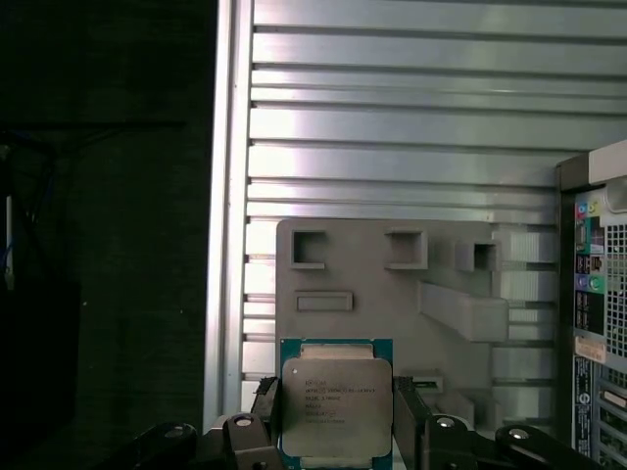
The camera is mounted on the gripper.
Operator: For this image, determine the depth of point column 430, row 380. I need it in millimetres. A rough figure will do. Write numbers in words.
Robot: Three hundred sixty-five millimetres
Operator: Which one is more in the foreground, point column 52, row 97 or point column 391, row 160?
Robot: Point column 391, row 160
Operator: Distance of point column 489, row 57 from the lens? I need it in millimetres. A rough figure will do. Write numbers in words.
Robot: Four hundred two millimetres
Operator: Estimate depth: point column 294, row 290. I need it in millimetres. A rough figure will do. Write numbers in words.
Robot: Three hundred eighty-eight millimetres
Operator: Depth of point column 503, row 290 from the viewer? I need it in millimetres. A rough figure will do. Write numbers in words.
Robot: Three hundred ninety-seven millimetres
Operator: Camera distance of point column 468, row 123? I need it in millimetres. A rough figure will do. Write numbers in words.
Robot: Four hundred millimetres
